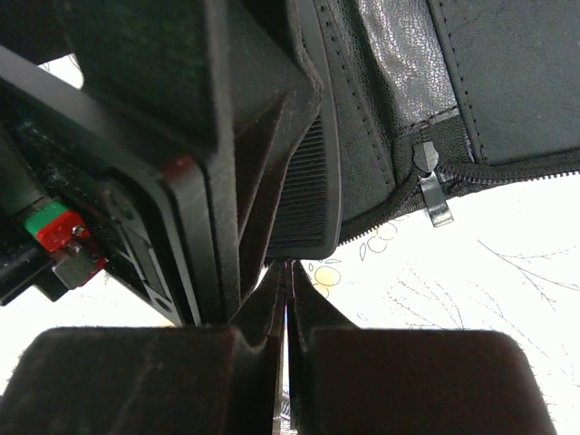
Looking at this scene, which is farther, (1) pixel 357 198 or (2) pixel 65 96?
(1) pixel 357 198

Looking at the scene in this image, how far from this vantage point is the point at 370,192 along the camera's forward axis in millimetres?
148

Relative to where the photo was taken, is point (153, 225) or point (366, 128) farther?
point (366, 128)

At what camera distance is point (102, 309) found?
206 mm

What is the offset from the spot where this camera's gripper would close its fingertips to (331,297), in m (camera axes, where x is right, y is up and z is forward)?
(0.022, -0.019, 0.031)

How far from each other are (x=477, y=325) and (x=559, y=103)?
0.343ft

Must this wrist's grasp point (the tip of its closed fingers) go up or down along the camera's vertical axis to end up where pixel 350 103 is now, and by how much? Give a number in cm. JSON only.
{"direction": "up", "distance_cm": 6.5}

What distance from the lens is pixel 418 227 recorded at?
6.35 inches

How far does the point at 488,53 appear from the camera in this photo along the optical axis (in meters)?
0.123

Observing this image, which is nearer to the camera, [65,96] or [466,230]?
[65,96]

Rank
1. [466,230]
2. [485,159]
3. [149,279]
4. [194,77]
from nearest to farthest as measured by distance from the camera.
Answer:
[194,77]
[149,279]
[485,159]
[466,230]

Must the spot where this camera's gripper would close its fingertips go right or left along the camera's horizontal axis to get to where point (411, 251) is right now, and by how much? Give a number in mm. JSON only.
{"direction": "right", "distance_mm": 58}

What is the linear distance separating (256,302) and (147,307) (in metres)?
0.131

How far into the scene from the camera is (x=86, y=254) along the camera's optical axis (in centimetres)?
7.1

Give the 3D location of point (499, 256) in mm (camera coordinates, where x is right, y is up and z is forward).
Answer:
(95, -16, 160)

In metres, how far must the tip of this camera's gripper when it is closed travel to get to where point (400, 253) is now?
0.056

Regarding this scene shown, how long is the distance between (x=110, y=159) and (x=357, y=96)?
0.117 metres

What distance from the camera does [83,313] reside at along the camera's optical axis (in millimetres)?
210

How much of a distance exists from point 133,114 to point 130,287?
52 mm

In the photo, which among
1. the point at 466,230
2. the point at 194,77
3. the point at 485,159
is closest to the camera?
the point at 194,77

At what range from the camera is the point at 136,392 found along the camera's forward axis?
3.1cm

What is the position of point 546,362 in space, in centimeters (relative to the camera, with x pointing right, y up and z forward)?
(12.6, -6.9, 17.3)

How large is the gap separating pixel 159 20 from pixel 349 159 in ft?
0.403

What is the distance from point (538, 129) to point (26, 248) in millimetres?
157

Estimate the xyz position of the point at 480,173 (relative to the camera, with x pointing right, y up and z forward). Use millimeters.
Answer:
(72, 18, 133)

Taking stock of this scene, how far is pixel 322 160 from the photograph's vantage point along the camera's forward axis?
126mm

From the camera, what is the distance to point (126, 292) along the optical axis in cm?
19.9
